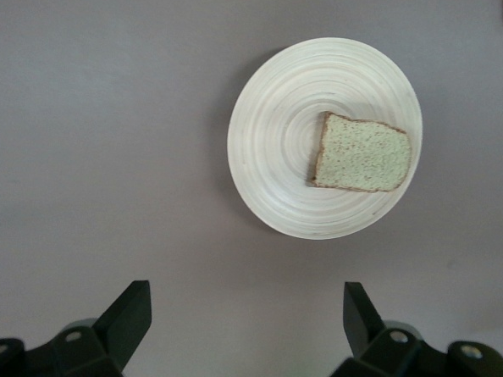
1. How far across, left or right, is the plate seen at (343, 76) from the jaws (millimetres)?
Estimate: 122 millimetres to the right.
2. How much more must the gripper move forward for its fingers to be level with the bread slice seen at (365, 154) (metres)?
0.351 metres forward.
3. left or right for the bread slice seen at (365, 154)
Pretty sure it's right.
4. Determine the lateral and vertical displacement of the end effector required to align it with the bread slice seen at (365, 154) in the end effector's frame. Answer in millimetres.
You'd move 161 millimetres to the right and 67 millimetres up.
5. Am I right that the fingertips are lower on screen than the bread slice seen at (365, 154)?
Yes.
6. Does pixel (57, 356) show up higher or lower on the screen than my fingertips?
Pixel (57, 356) is lower in the shot.
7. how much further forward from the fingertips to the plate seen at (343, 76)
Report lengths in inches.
13.4 inches forward.
